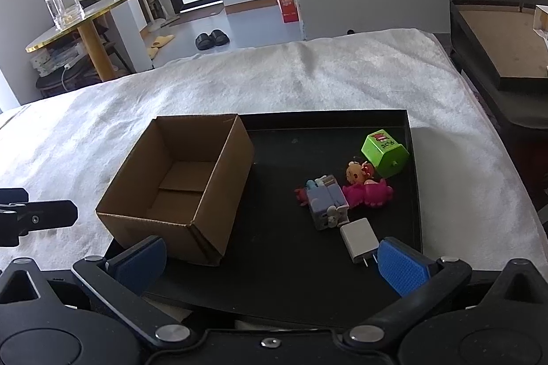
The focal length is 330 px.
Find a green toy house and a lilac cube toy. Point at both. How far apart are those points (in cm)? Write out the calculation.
Green toy house: at (385, 151), depth ≈ 41.3 cm
Lilac cube toy: at (326, 206), depth ≈ 38.2 cm
Difference across the image ≈ 10.7 cm
Depth difference = 41.3 - 38.2 = 3.1 cm
Straight-line distance = √(difference across the image² + depth difference²) = √(10.7² + 3.1²) = 11.1 cm
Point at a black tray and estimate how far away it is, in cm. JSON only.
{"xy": [288, 265], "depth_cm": 37.8}
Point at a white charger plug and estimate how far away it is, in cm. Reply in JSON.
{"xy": [358, 239], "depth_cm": 36.8}
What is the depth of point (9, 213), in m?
0.152
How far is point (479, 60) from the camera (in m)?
0.624
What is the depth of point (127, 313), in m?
0.061
